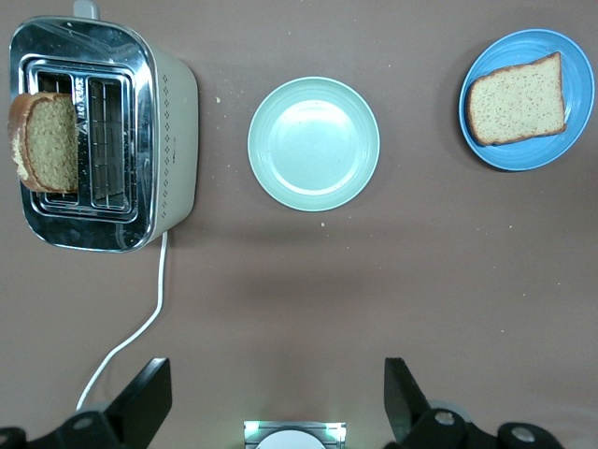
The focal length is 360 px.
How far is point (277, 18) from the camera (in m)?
0.53
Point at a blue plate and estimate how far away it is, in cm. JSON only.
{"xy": [547, 148], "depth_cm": 55.9}
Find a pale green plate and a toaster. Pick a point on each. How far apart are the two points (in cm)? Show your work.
Pale green plate: at (313, 142), depth ≈ 56.4 cm
Toaster: at (173, 140), depth ≈ 44.4 cm
Difference in the image plane ≈ 17.8 cm
Depth difference = 56.4 − 44.4 = 12.0 cm
Straight-line distance = √(difference in the image plane² + depth difference²) = √(17.8² + 12.0²) = 21.5 cm
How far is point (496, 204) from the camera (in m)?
0.59
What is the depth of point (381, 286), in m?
0.63
